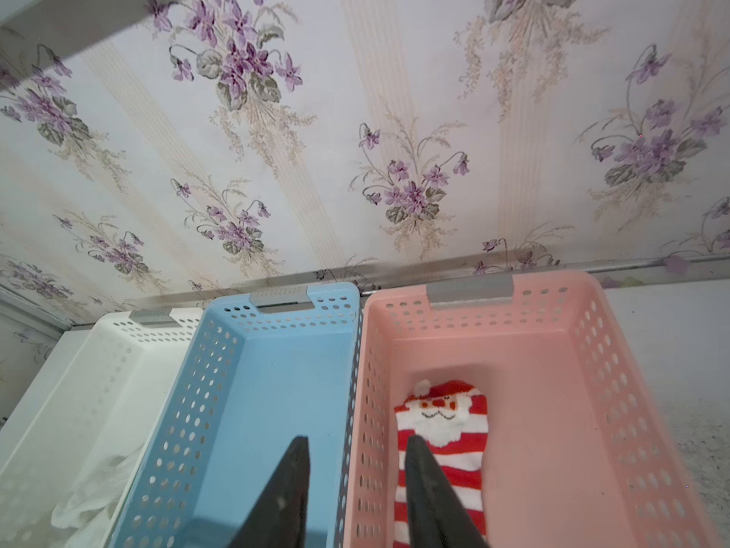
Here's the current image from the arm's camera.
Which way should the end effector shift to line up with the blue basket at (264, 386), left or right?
left
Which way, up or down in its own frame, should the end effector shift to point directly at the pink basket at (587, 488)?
down
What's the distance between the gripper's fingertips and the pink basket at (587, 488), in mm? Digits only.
275
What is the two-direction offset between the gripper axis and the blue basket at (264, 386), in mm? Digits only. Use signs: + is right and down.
[-117, 215]
